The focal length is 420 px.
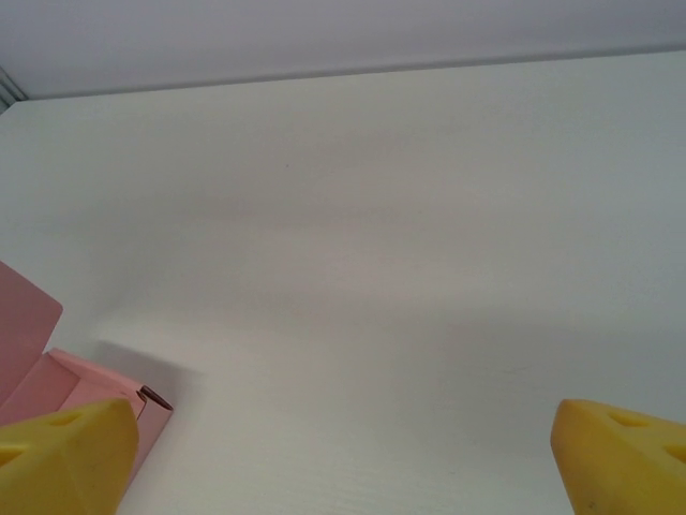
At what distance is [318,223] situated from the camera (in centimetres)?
38.6

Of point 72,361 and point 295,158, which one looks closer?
point 72,361

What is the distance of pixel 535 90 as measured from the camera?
1.399 ft

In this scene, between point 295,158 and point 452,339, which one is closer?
point 452,339

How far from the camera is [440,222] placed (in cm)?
35.4

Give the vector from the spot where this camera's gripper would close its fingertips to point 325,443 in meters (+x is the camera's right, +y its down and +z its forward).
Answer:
(-0.014, 0.084, 0.174)

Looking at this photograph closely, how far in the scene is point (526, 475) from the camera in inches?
9.18

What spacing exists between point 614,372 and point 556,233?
0.112m

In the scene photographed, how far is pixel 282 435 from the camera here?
0.911 ft

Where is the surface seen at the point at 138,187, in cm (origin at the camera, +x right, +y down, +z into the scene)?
(-24.2, -8.2, 48.8)

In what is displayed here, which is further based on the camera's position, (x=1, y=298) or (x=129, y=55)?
(x=129, y=55)

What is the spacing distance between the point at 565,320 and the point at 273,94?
43.8 centimetres

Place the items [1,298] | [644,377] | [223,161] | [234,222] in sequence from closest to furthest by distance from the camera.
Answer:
[644,377]
[1,298]
[234,222]
[223,161]

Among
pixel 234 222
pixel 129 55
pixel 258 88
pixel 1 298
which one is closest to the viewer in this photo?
pixel 1 298

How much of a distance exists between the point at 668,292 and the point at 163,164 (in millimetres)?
509

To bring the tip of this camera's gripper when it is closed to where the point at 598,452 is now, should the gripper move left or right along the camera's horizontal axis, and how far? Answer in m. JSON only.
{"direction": "right", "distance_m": 0.047}

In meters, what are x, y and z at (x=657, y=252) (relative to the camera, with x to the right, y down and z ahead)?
(0.220, -0.003, 0.292)

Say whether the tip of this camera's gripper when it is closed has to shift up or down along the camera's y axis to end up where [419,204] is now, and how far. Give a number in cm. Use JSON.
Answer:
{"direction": "up", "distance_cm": 8.2}

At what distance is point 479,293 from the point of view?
30.6cm

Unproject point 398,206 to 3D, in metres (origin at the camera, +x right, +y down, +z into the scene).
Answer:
(0.048, -0.045, 0.376)

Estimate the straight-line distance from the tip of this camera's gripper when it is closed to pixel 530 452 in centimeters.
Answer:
19.6

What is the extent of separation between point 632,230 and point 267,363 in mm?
289

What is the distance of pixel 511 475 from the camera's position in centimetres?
23.5

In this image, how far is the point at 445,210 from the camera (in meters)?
0.360

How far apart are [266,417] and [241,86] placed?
0.461 metres

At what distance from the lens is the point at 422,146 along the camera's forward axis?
416 millimetres

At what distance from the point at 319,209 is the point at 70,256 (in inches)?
10.81
